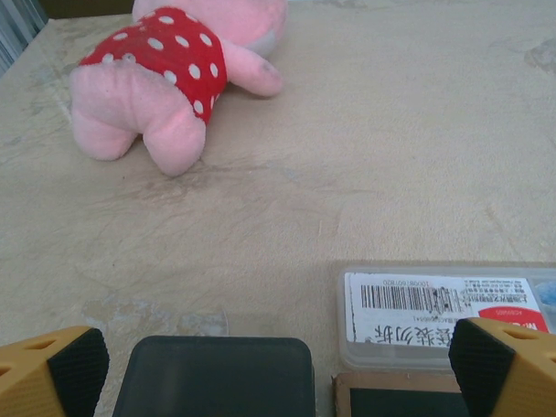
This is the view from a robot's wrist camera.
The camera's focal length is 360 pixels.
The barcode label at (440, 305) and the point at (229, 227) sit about four inches from each other.
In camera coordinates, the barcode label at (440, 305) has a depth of six inches.
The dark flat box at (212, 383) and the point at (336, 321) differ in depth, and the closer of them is the dark flat box at (212, 383).
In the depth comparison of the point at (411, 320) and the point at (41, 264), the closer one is the point at (411, 320).
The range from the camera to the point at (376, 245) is seven inches.
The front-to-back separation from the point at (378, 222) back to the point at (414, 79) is three inches.
